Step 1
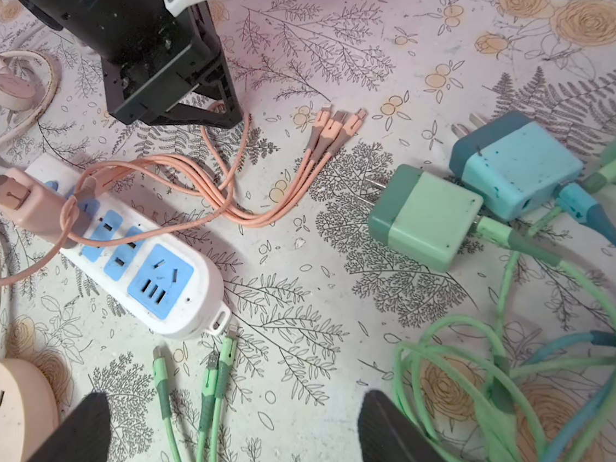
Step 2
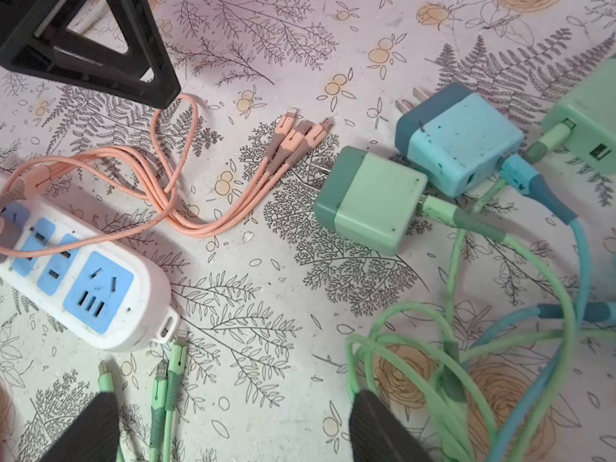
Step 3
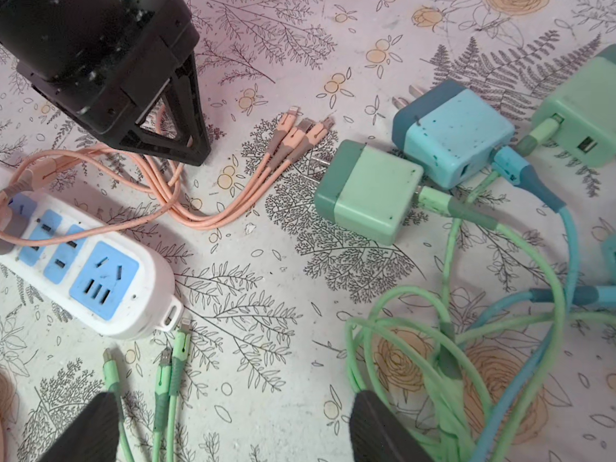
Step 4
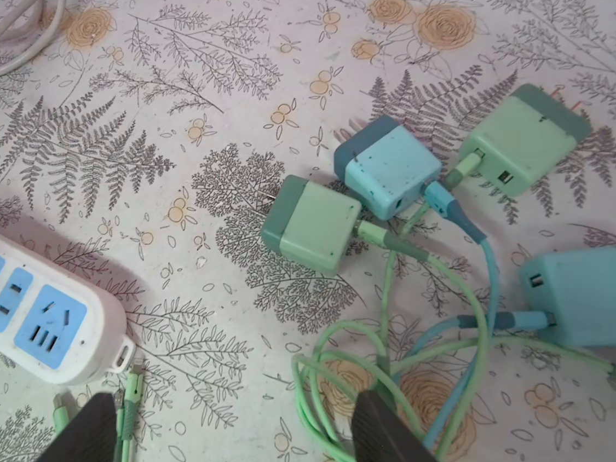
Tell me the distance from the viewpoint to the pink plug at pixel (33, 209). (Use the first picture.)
Estimated at 189 millimetres.
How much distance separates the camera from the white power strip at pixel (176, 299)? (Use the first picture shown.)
209 millimetres from the camera.
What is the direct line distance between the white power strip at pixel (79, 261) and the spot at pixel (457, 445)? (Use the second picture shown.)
~199 millimetres
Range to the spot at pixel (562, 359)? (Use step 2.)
Around 178 millimetres.
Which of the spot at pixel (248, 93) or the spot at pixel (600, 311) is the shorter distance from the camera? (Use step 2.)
The spot at pixel (600, 311) is nearer.
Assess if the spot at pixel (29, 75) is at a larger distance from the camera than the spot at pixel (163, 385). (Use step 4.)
yes
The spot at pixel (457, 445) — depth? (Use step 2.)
154 millimetres from the camera.
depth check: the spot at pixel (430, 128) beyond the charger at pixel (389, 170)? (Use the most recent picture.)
yes
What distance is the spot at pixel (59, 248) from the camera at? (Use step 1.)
That's 229 millimetres.
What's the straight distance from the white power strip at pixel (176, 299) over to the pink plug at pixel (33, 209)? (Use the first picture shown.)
approx 98 millimetres
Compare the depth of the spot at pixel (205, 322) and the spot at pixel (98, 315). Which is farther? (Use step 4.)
The spot at pixel (205, 322) lies farther out.
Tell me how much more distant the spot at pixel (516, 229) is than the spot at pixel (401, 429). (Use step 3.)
About 138 millimetres further away.
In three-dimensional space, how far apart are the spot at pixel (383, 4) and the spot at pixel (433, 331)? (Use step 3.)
221 millimetres
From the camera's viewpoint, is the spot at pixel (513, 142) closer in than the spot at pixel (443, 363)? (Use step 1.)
no
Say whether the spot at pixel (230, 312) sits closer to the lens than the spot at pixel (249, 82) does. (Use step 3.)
yes
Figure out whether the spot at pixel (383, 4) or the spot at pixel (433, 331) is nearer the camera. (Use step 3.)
The spot at pixel (433, 331), I think.
